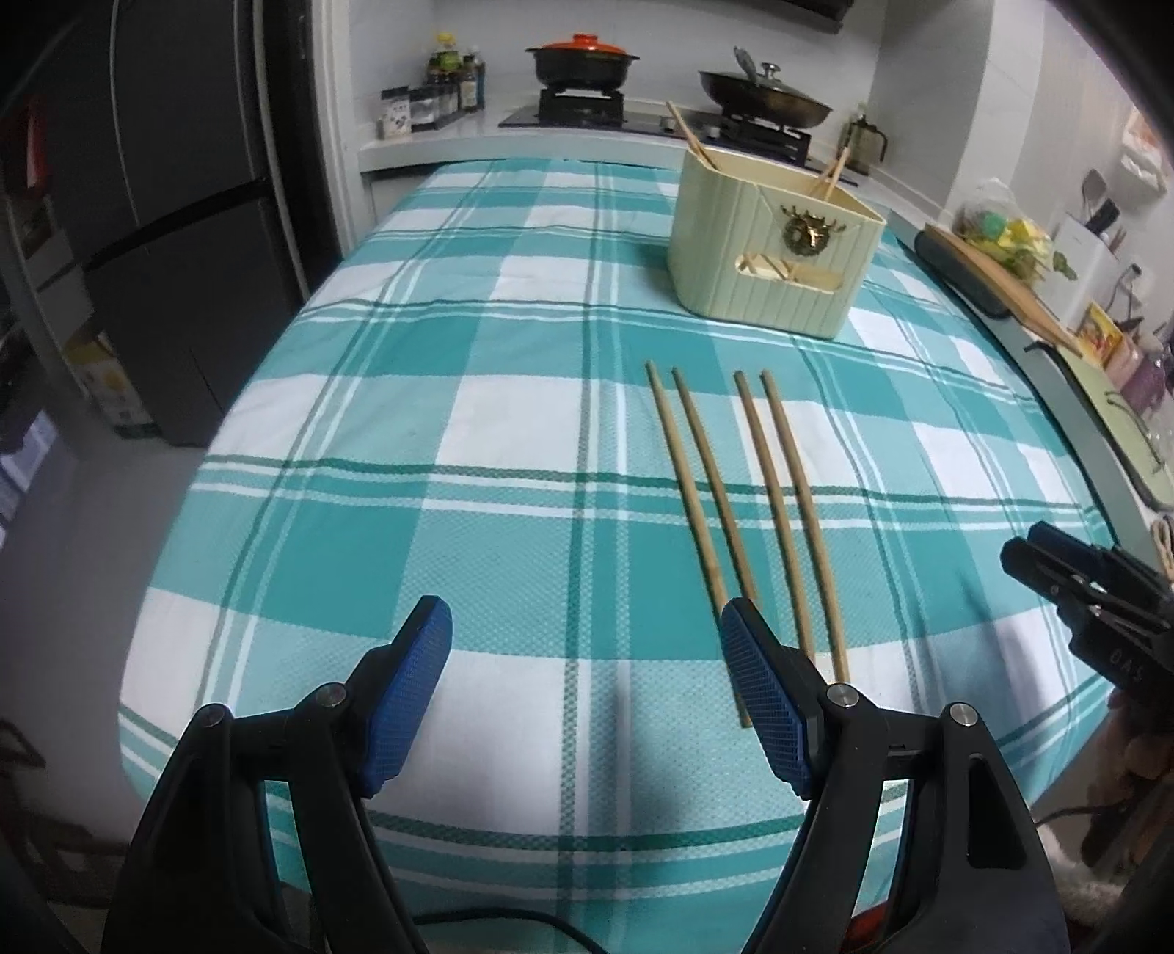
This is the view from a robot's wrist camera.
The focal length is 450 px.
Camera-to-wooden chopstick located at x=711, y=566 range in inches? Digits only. 8.0
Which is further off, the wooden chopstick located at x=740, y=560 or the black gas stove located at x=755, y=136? black gas stove
